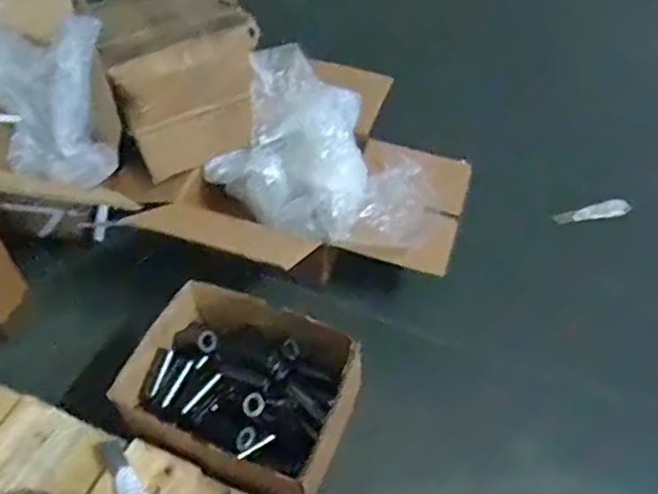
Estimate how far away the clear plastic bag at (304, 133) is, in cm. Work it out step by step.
Edges: (251, 69), (435, 216)
Real size ≈ 30.8 cm
Size in pixels = √((435 - 251)² + (216 - 69)²) = 236 px
Focal length ≈ 650 px
Depth = focal length × real size / size in pixels = 650 × 30.8 / 236 = 84.8 cm
